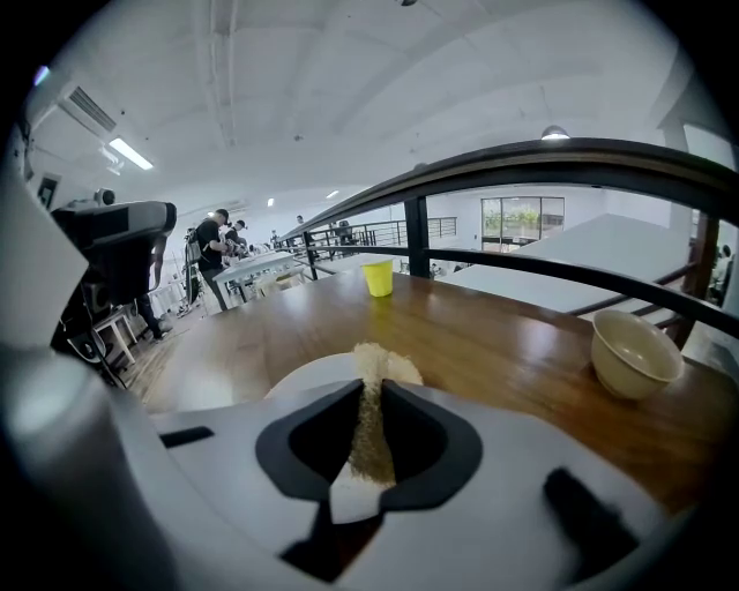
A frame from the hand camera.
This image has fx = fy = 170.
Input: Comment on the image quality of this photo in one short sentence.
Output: It is a brightly lit fisheye view with strong distortion, dark corners and a slightly soft focus.
Input: what is distance of the spot at pixel x=351, y=320 to the camera
Output: The depth of the spot at pixel x=351, y=320 is 29.3 centimeters.
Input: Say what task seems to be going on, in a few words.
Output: Gripping a bristly, brush-like item over a table.
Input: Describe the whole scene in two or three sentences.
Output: A gripper with black jaws holds a tan, bristly object above a brown wooden table, with a pale round plate-like item beneath it. A yellow cup and a cream bowl also sit on the table, next to a dark railing. Beyond it is a large white room with people standing near tables on the left and a window in the distance.
Input: How far is the spot @ x=373, y=397 from me, looking through this camera?
Output: The camera is separated from the spot @ x=373, y=397 by 9.8 centimeters.
Input: how far the plate @ x=308, y=378 from the spot @ x=373, y=397
Output: The plate @ x=308, y=378 and the spot @ x=373, y=397 are 9.8 centimeters apart.
